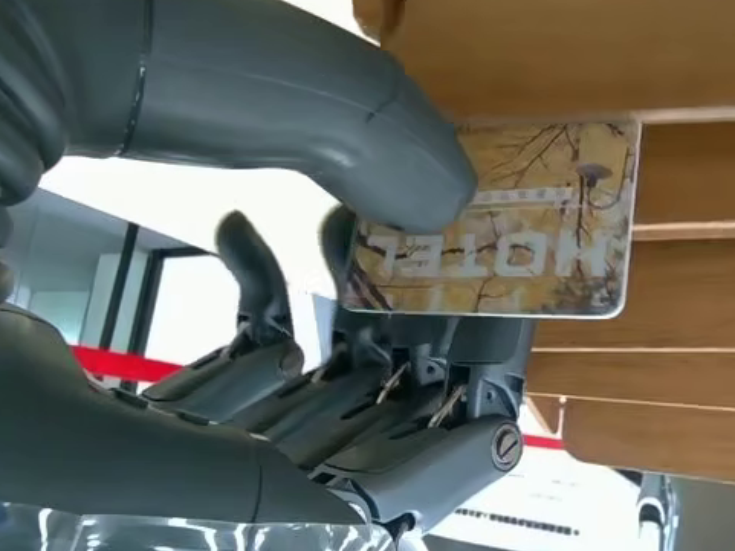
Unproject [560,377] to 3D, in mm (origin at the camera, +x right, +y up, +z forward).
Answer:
(61, -32, 201)

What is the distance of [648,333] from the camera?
16.4cm

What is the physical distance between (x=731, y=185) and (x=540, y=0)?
5.2cm

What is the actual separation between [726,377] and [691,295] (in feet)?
0.105

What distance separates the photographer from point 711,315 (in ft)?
0.507

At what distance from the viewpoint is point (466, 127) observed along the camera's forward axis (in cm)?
12.7

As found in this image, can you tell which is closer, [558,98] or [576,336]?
[558,98]

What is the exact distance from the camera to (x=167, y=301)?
3969 mm

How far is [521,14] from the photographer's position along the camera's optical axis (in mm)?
128

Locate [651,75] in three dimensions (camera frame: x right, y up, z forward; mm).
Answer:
(49, 35, 109)

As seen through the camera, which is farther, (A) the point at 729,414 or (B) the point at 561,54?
(A) the point at 729,414

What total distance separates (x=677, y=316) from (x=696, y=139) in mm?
52

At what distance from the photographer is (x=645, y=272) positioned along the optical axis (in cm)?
16.8

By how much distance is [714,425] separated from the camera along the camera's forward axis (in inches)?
7.58

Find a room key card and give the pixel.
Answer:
(514, 226)

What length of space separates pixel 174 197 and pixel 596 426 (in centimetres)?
34.1

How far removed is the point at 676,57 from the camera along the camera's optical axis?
4.24 inches

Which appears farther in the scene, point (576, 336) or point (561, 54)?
point (576, 336)
